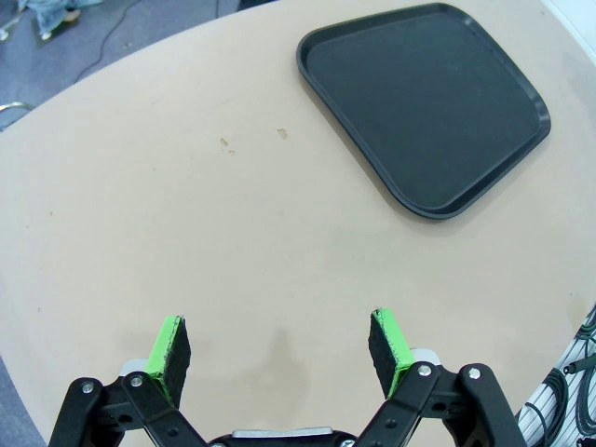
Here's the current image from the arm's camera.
**Question:** From this vantage point, how far off is the spot at column 450, row 408?
**Answer:** roughly 9.0 centimetres

**Question:** Is the spot at column 352, row 86 nearer the camera than the spot at column 177, row 195, or is it the reverse?
**Answer:** the spot at column 177, row 195

**Question:** farther from camera: the spot at column 503, row 18 than the spot at column 329, row 185?
**Answer:** yes

**Question:** the spot at column 187, row 139 or the spot at column 562, row 115 nearer to camera
**Answer:** the spot at column 187, row 139

**Question:** Checking: how far is the spot at column 187, row 139 from the spot at column 562, row 115?
**Answer:** roughly 55.4 centimetres

**Question:** What's the length of the vector from the spot at column 352, row 86 to the spot at column 503, row 18?
**Answer:** roughly 40.9 centimetres

